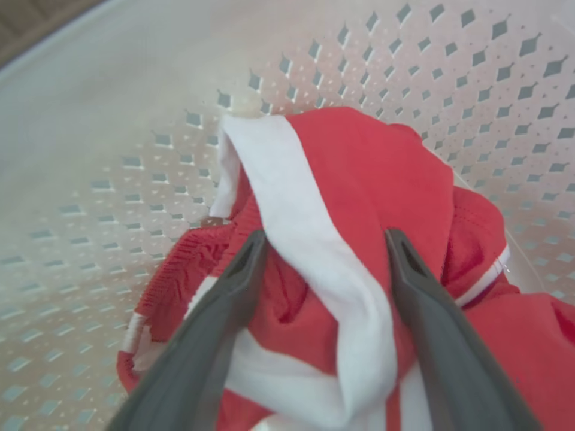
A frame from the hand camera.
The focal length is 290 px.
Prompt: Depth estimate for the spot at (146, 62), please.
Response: The spot at (146, 62) sits about 91mm away.

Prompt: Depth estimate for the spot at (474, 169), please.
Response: The spot at (474, 169) sits about 173mm away.

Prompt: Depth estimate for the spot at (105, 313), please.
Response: The spot at (105, 313) sits about 172mm away.

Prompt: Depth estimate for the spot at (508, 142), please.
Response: The spot at (508, 142) sits about 144mm away.

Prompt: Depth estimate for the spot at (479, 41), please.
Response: The spot at (479, 41) sits about 120mm away.

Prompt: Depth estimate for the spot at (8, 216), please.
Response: The spot at (8, 216) sits about 100mm away.

